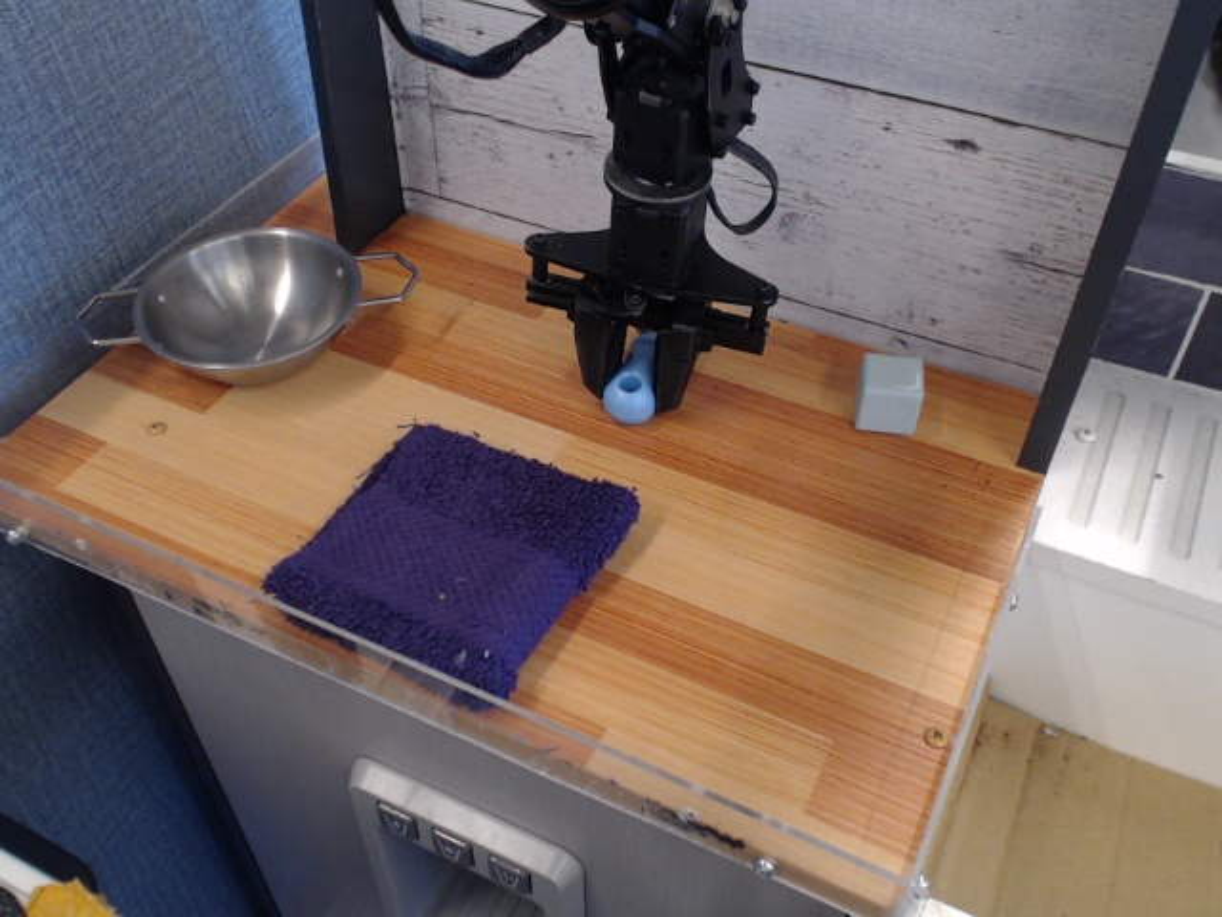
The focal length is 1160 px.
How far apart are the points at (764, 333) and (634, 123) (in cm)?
10.3
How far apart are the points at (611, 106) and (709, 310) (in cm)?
9.0
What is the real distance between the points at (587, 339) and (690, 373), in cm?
4.4
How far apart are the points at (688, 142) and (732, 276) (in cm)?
7.0
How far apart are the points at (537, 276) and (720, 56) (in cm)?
13.1
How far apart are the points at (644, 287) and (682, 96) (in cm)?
7.9
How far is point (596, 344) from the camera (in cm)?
47.4
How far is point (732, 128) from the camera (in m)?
0.412
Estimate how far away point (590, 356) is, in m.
0.480
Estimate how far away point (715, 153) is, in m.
0.406
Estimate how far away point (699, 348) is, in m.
0.462
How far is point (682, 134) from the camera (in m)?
0.396
